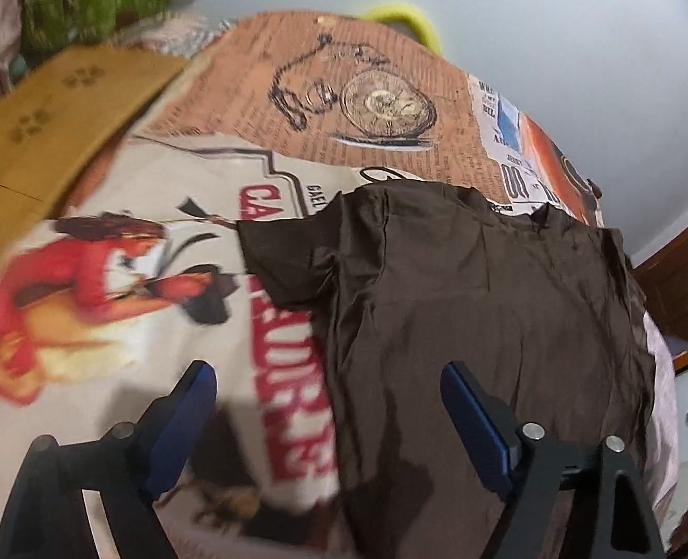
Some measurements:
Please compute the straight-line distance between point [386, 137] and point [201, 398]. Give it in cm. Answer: 36.0
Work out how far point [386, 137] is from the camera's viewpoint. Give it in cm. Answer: 36.4
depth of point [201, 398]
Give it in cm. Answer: 9.2
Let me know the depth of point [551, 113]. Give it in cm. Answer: 108.6
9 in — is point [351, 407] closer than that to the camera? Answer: yep
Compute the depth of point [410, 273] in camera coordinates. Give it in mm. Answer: 214
